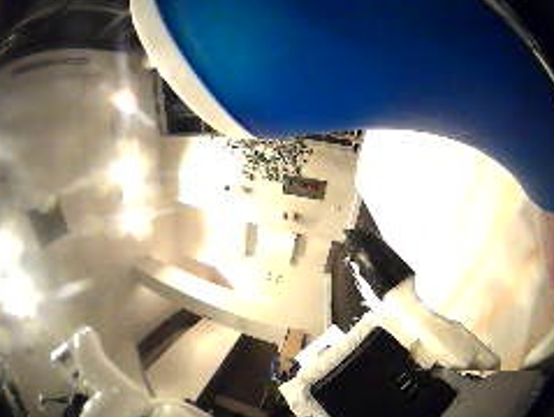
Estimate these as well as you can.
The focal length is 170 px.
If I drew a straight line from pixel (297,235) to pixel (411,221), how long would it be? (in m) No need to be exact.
2.7 meters
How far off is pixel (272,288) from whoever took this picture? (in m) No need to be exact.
3.3 meters
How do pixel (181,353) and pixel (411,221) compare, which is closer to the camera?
Pixel (411,221)
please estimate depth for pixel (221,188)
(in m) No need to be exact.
3.0 meters
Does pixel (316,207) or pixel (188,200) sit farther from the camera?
Pixel (188,200)
